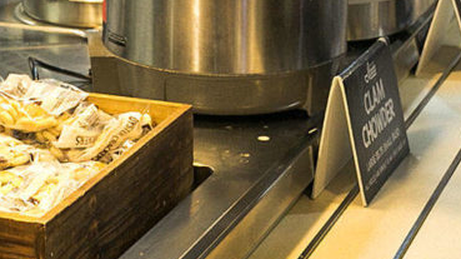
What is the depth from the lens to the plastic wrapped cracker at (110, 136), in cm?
130.0
